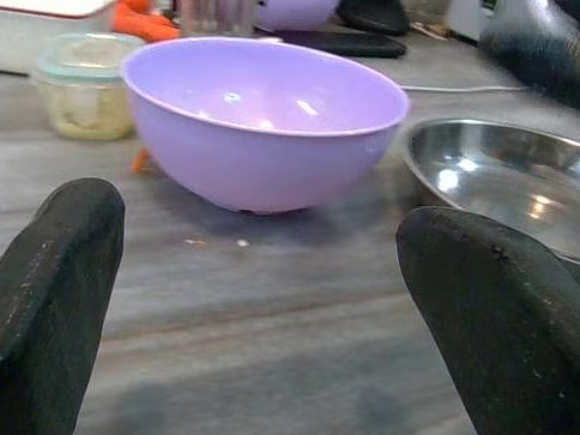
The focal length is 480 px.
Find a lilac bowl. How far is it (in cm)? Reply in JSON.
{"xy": [260, 118], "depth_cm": 29.5}
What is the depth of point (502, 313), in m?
0.070
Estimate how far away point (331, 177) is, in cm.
20.1
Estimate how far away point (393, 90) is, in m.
0.244
